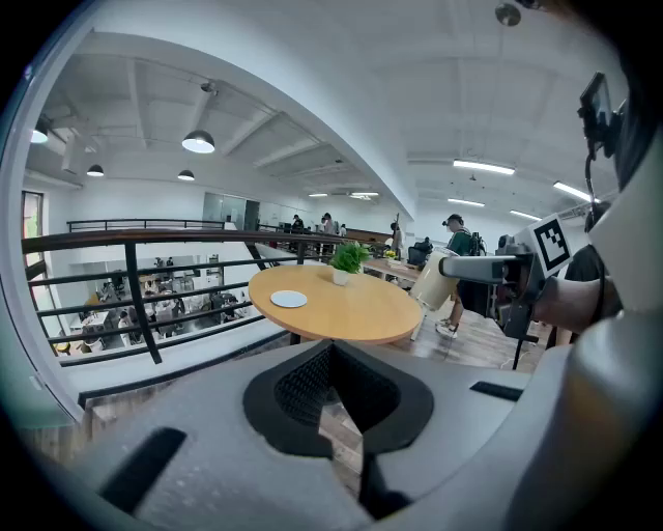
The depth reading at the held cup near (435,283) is 18.3 centimetres.
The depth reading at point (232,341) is 112.5 centimetres.
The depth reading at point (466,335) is 187.5 centimetres.
